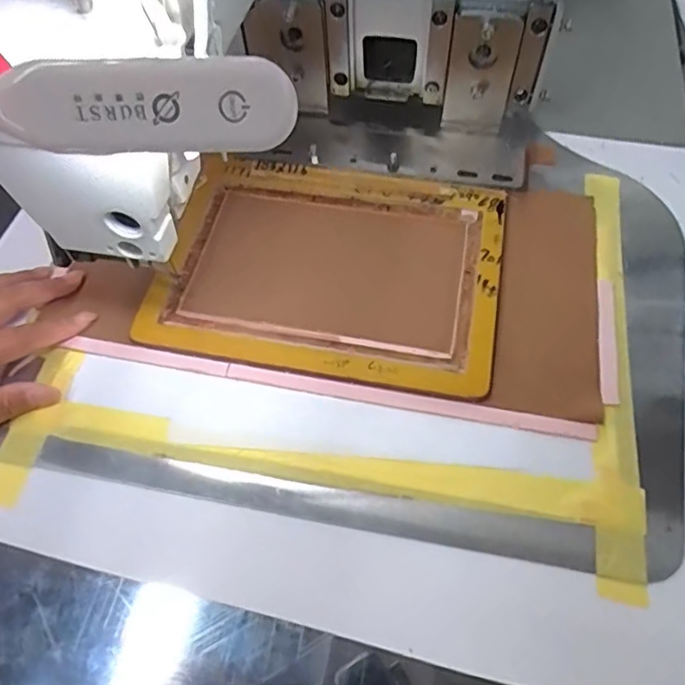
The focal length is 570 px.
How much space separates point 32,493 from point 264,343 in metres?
0.157

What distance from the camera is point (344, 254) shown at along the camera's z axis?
0.420m

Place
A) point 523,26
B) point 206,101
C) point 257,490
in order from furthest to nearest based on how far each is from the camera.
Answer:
point 523,26, point 257,490, point 206,101

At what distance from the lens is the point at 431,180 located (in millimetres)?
422

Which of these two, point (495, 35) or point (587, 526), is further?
point (495, 35)

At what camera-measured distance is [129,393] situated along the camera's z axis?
1.194 feet

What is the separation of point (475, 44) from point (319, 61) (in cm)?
11.3

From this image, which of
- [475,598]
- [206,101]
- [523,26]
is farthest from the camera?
[523,26]

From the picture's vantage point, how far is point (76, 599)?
0.978 ft

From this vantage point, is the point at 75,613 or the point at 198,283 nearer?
the point at 75,613

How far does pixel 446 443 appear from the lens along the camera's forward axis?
13.35 inches

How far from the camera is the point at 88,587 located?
0.987 ft

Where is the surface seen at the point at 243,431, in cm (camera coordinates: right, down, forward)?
(-6.0, 5.4, 34.9)

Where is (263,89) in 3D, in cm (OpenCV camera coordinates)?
(-2.6, -8.3, 19.0)

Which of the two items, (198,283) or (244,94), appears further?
(198,283)

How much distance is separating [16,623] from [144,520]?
0.250ft

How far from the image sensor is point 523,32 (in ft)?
1.232

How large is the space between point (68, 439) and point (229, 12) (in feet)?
0.840

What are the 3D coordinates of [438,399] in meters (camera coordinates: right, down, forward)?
(0.057, 0.034, 0.343)

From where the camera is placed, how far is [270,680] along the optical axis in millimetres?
278

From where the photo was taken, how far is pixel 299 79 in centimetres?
43.1

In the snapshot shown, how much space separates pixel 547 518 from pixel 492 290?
0.487 feet

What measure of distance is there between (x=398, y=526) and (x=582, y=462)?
0.109 m
